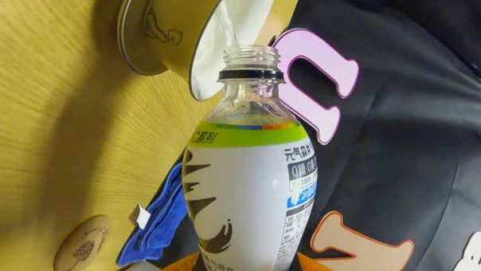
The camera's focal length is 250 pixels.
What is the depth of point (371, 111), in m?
0.73
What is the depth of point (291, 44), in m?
0.69
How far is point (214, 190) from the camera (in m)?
0.10
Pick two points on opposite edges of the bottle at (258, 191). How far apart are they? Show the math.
True size ≈ 5.5 cm
Endpoints: (186, 203), (316, 182)
Size in pixels = √((316 − 186)² + (203 − 182)²) = 132 px
